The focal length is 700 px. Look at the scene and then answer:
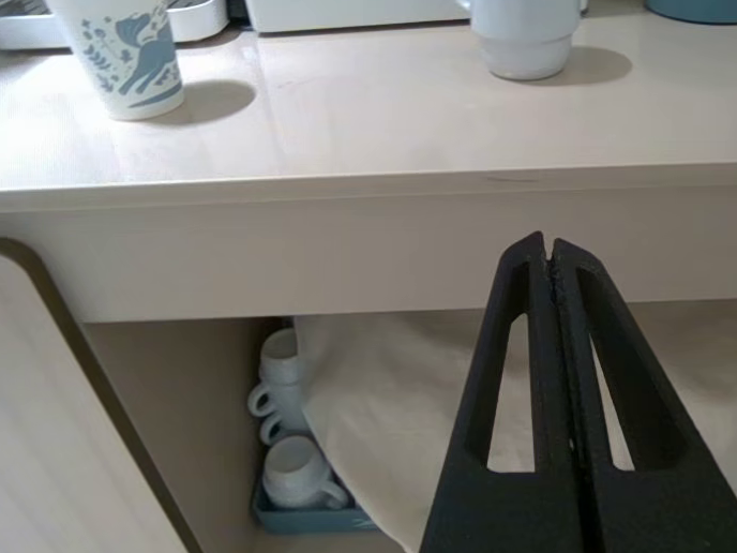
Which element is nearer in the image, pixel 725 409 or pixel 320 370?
pixel 725 409

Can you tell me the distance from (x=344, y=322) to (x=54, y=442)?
0.928 ft

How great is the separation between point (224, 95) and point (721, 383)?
49.5cm

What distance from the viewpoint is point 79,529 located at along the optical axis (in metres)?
0.634

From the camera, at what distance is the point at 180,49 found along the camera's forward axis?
1.969 feet

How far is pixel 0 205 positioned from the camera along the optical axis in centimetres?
44.1

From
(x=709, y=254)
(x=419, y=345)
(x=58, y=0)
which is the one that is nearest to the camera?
(x=709, y=254)

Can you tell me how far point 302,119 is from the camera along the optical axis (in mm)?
465

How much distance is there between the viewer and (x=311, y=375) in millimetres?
744

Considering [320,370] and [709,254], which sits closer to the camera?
[709,254]

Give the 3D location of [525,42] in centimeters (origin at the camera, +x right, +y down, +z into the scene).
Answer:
(10.4, -15.5, 45.4)

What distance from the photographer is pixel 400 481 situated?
0.701 meters

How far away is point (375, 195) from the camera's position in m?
0.402

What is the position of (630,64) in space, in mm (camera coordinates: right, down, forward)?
(188, -153, 481)

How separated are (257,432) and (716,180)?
59.0 cm

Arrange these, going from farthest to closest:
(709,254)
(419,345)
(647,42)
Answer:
(419,345), (647,42), (709,254)

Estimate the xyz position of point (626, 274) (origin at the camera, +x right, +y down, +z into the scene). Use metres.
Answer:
(0.161, -0.002, 0.419)

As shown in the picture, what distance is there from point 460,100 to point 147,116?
0.677ft

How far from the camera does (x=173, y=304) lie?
0.480 m

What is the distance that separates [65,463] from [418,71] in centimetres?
40.0

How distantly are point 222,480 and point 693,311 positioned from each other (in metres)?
0.501

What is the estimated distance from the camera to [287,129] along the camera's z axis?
455 millimetres

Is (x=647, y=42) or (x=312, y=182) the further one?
(x=647, y=42)
